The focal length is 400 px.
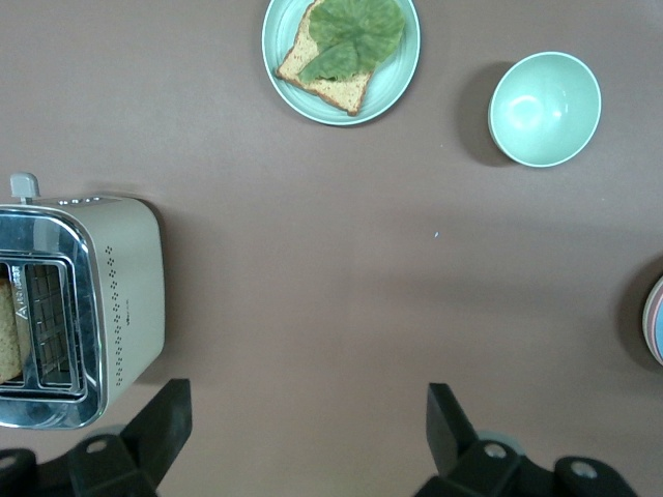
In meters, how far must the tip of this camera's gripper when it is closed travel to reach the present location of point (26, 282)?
0.397

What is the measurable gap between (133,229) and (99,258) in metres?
0.082

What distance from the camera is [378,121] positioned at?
540 millimetres

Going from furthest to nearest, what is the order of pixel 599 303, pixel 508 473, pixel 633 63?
pixel 599 303
pixel 633 63
pixel 508 473

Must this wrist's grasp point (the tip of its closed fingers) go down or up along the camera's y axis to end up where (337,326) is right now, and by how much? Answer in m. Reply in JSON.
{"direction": "down", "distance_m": 0.048}

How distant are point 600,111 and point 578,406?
1.435ft

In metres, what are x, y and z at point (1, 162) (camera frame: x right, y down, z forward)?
(-0.464, -0.127, 0.555)

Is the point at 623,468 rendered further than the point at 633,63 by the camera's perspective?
Yes

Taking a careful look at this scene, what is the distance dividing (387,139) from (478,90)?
0.134m

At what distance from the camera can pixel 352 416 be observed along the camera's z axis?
0.629m

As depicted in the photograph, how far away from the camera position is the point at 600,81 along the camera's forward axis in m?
0.525

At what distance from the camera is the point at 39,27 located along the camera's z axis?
1.704 feet

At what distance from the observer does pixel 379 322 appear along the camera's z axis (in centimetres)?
59.7

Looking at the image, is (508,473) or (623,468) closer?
(508,473)

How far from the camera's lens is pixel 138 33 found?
0.520 meters

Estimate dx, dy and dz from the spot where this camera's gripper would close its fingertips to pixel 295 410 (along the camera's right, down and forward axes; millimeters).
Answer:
(-51, 185, 464)

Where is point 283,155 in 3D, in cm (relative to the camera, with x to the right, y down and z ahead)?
(-7.1, -13.3, 55.1)

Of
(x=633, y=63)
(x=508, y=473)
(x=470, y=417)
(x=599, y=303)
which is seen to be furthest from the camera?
(x=470, y=417)

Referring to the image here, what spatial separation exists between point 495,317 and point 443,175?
224mm

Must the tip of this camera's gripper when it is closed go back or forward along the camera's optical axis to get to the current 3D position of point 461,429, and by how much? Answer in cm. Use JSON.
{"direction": "back", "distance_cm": 4.8}

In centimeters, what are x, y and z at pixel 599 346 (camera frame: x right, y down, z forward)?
(39.9, 14.1, 60.0)

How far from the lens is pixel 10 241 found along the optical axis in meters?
0.397

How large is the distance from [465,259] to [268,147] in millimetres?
319

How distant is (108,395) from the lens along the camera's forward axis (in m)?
0.449

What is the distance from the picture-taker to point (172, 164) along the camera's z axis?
21.81 inches

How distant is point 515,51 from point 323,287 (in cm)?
40.8
